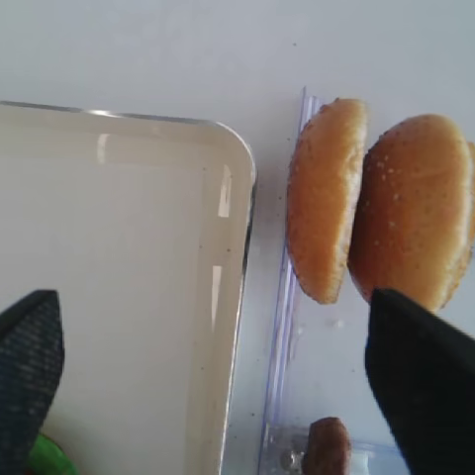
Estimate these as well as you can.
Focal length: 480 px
Query: If only the right half of the picture were kept, would the bun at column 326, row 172 be cropped out? Format: JSON
Result: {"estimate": "no"}
Query: To set a cup down right next to the bun, which side of the image should it go on, right or left? Format: JSON
Result: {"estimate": "right"}
